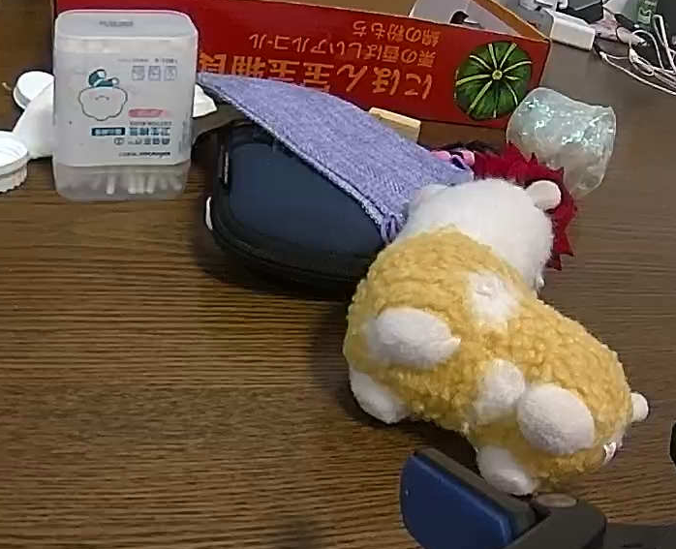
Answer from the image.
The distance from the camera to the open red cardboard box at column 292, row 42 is four hundred nineteen millimetres.
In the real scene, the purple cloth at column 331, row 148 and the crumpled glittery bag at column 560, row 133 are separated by one hundred forty-nine millimetres, point to point.
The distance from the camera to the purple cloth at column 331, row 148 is three hundred twenty-six millimetres.
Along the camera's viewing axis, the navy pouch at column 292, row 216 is two hundred seventy-eight millimetres out.
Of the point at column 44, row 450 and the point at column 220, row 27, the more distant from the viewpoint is the point at column 220, row 27.
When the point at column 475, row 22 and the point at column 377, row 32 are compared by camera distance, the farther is the point at column 475, row 22.
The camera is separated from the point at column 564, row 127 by three hundred ninety-four millimetres.
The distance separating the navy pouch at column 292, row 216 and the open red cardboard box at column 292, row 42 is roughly one hundred eighty-three millimetres.
